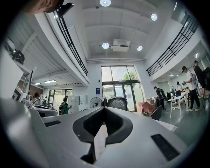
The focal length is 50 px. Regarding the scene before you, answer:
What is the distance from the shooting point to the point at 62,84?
3537 millimetres

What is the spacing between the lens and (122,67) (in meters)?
4.724

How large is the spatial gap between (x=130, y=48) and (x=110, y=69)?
2979 millimetres

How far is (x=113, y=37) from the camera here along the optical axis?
315.5 cm

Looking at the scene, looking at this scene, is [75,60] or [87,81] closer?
[75,60]

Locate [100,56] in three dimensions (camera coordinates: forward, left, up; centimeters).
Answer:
(462.1, 38.8, 266.0)

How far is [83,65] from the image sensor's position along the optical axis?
3284 mm

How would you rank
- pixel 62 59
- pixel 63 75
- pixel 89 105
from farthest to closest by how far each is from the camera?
1. pixel 89 105
2. pixel 63 75
3. pixel 62 59

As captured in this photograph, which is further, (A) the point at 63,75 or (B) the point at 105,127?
(A) the point at 63,75

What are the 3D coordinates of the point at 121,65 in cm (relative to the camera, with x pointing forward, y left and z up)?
(478.8, -168.3, 177.5)

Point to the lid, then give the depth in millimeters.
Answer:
(117, 103), 638 millimeters

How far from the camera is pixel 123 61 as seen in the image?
4.616 metres

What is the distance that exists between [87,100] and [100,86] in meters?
1.407

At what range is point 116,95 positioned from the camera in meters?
3.764

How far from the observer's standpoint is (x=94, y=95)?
11.421 ft

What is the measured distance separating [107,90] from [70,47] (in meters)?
3.676

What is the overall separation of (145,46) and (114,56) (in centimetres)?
351.8

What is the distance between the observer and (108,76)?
4.307m
